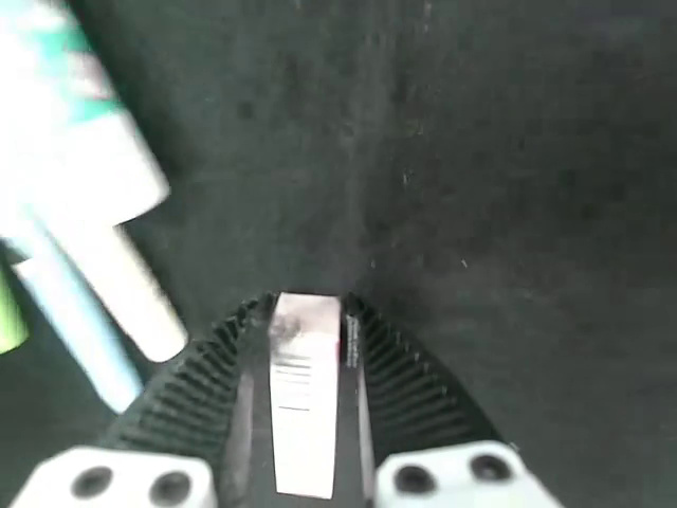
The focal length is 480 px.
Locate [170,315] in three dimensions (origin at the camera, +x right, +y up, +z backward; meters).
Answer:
(-0.052, -0.022, -0.153)

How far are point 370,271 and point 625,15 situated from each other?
8.4 cm

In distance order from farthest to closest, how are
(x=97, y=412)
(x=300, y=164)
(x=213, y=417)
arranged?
(x=97, y=412), (x=300, y=164), (x=213, y=417)

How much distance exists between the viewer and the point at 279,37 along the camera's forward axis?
10.6 centimetres

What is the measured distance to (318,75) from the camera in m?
0.110

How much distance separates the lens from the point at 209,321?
0.512 ft

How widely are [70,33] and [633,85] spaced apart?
0.408ft

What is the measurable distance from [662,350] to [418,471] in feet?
0.369

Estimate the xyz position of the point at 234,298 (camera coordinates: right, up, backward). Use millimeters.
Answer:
(-31, -16, -150)

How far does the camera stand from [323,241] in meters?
0.136

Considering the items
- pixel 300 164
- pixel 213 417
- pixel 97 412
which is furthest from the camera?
pixel 97 412

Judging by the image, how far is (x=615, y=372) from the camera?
153 mm

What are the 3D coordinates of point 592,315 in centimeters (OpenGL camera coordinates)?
(7.7, -2.0, -14.2)

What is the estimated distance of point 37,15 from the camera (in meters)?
0.101

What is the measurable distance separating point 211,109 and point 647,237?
4.59 inches

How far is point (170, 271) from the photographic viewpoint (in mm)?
146

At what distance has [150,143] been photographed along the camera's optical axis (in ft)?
0.405

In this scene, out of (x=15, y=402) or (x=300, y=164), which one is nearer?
(x=300, y=164)

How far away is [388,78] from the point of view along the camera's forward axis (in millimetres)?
109

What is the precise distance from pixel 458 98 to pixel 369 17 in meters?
0.027

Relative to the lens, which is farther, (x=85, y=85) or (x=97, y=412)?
(x=97, y=412)

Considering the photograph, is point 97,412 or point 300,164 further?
point 97,412

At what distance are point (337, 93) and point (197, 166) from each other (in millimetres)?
42
